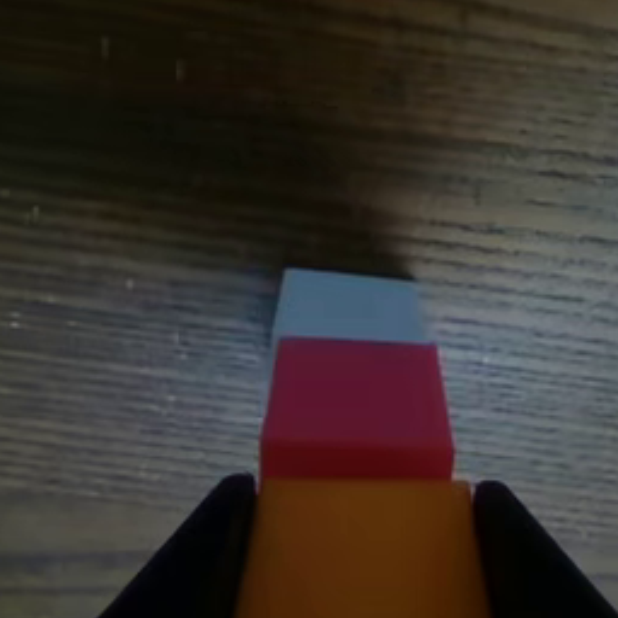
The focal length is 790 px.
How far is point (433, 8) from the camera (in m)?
0.132
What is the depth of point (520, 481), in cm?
16.8
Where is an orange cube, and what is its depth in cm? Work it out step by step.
Location: (360, 585)
Endpoints: (245, 573), (481, 573)
Size in the image = 481 - 245 = 236 px
True size ~ 2.4 cm
Distance from the camera = focal length * true size / size in the image = 790 * 2.4 / 236 = 8.0 cm
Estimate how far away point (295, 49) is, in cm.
13.5
